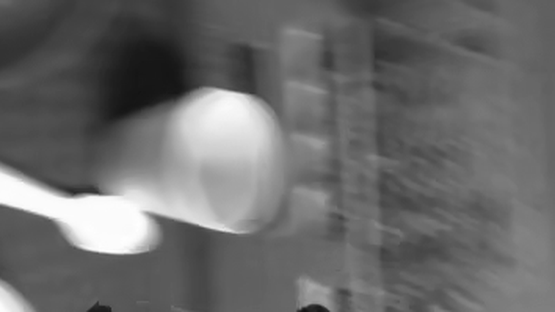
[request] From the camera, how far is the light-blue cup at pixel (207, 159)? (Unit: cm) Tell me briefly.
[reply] The light-blue cup at pixel (207, 159) sits about 31.7 cm away.
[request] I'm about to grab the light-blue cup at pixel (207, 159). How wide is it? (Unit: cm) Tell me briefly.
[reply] Just about 7.4 cm.
